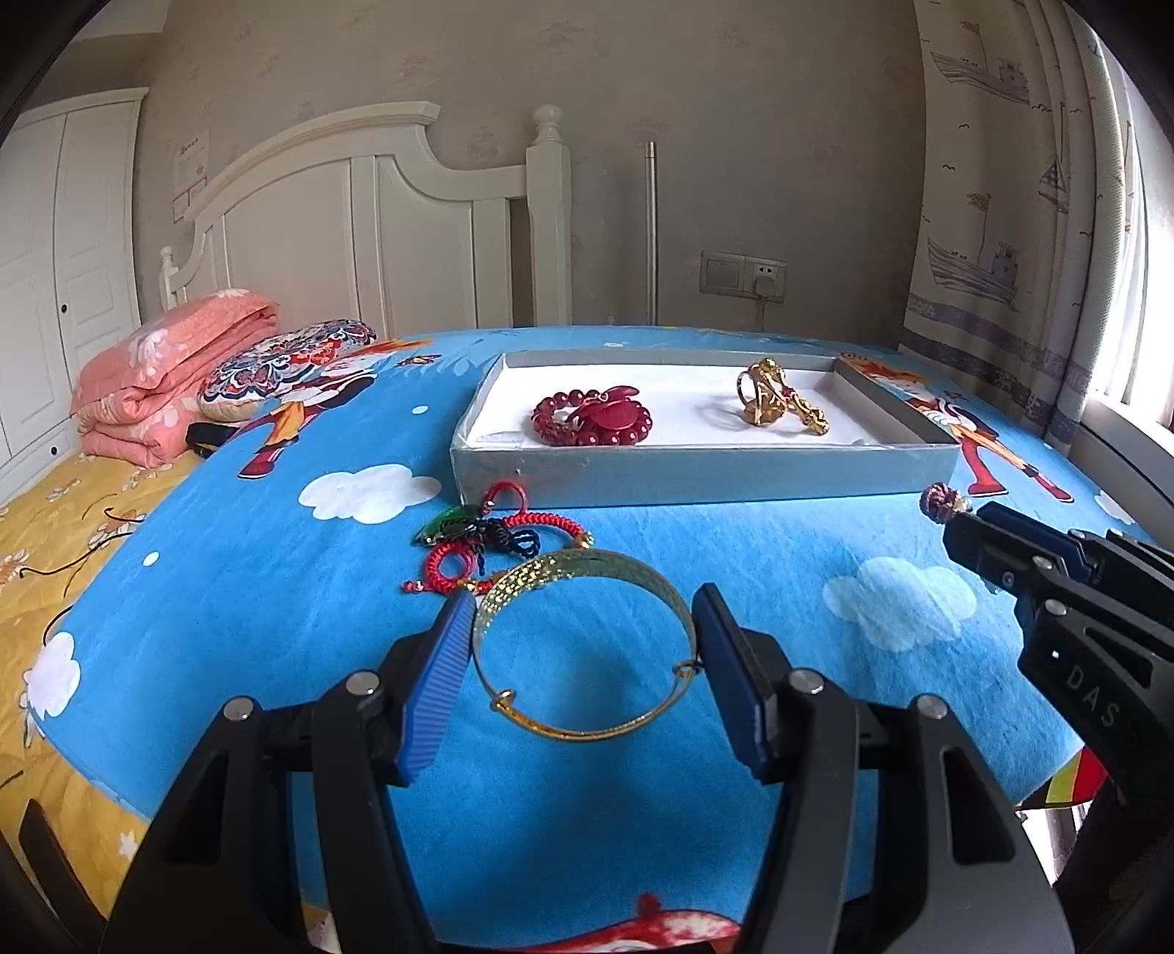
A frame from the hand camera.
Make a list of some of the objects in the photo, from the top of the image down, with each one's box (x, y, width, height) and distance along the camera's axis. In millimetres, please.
1. white wooden headboard: [160, 101, 411, 237]; 821 mm
2. wall power socket: [699, 251, 87, 51]; 812 mm
3. colorful patterned pillow: [199, 319, 177, 104]; 589 mm
4. white shallow box: [451, 349, 507, 159]; 199 mm
5. gold jewelry: [737, 357, 93, 79]; 271 mm
6. red braided bracelet: [403, 511, 191, 85]; 169 mm

